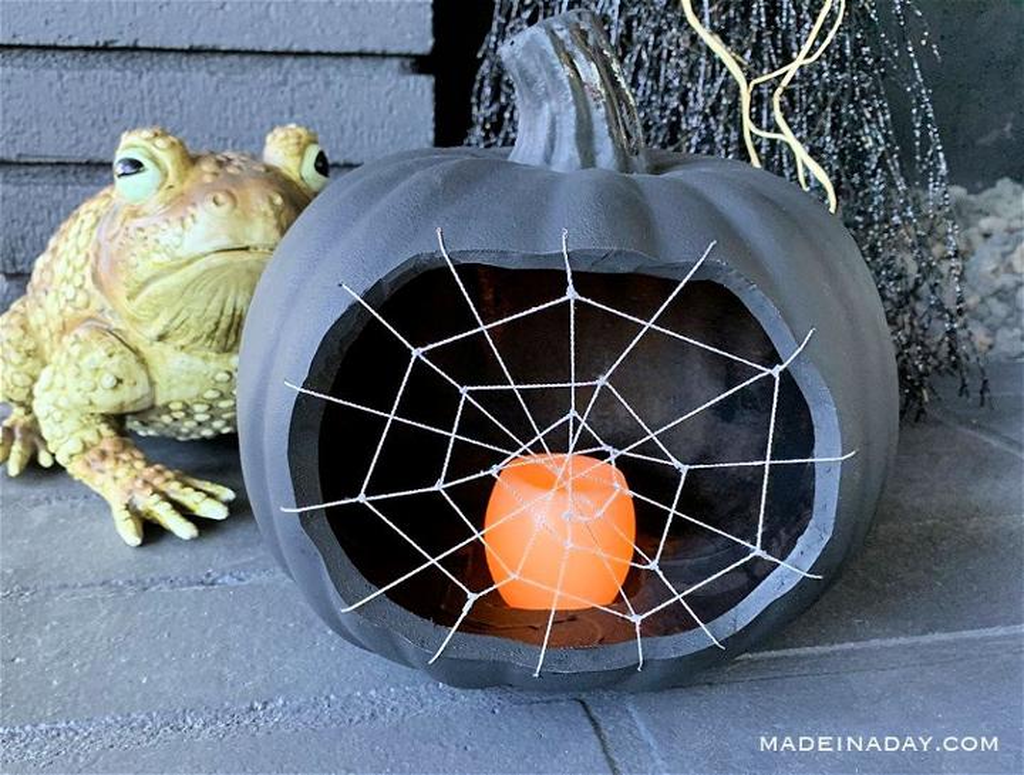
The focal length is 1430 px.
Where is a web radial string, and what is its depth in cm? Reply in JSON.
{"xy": [572, 448], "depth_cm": 52.1}
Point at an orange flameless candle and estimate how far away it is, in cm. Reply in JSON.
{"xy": [559, 532], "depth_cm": 54.0}
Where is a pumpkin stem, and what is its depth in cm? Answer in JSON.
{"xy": [572, 98], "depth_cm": 52.3}
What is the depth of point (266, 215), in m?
0.626
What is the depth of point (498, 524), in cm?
53.7
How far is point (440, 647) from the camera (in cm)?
47.9
